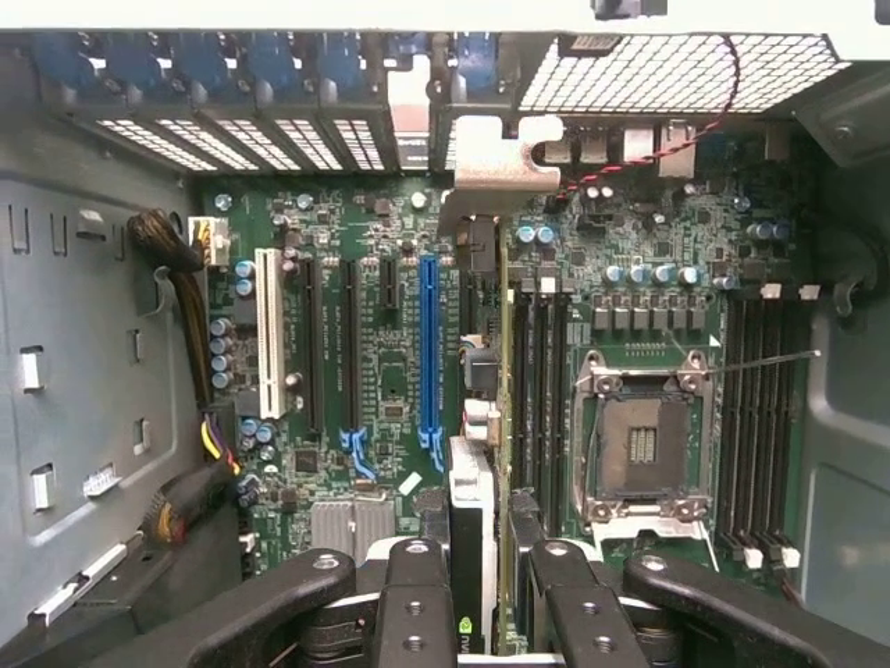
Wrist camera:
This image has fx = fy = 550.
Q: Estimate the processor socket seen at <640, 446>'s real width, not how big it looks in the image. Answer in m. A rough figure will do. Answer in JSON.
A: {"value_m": 0.08}
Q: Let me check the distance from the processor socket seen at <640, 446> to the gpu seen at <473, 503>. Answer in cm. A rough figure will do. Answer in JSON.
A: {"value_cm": 20}
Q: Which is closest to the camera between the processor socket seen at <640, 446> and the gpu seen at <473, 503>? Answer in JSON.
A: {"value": "gpu"}
